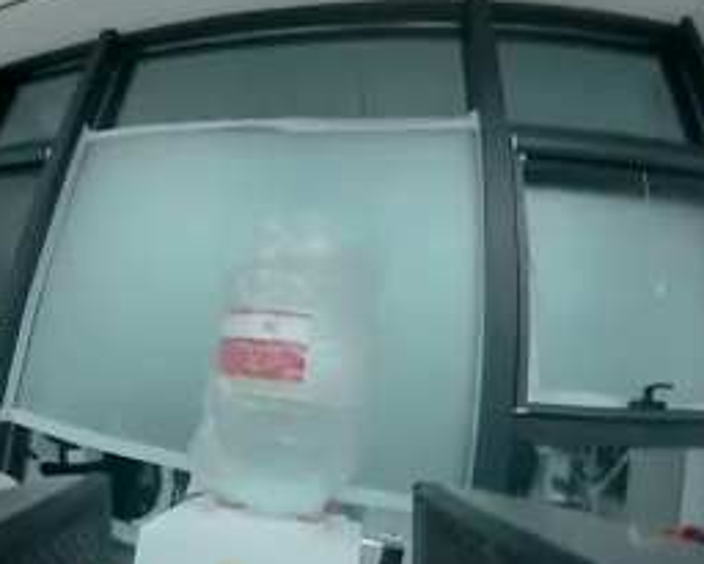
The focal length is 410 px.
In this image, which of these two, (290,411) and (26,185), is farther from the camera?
(26,185)

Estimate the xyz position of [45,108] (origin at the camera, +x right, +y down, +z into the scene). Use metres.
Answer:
(-1.607, -0.956, 1.743)

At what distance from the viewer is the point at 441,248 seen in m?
1.296

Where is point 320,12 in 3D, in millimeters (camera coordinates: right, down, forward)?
(-92, -1128, 1568)

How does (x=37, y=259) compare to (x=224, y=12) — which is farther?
(x=224, y=12)

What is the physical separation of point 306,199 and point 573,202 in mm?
865

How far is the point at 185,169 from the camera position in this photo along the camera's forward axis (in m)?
1.428

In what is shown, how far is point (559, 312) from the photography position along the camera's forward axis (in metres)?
1.214

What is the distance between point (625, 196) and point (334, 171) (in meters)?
0.974

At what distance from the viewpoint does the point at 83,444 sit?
1174 millimetres

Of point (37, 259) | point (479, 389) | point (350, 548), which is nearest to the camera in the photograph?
point (350, 548)

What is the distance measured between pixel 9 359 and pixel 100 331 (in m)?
0.409

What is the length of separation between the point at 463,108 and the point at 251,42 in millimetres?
969

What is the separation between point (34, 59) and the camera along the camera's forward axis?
1707mm

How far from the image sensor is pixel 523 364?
43.91 inches

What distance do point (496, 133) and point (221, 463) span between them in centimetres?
122.2

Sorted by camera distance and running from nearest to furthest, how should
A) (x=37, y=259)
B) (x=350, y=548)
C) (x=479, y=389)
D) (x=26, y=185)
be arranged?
1. (x=350, y=548)
2. (x=479, y=389)
3. (x=37, y=259)
4. (x=26, y=185)

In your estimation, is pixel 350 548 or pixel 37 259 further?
pixel 37 259

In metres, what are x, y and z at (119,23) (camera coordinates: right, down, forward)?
(-1.056, -1.260, 1.584)

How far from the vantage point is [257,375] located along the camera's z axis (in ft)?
1.852

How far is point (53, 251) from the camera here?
53.93 inches

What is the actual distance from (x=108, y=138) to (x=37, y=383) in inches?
41.44

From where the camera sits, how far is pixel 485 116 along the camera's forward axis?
1.309 metres
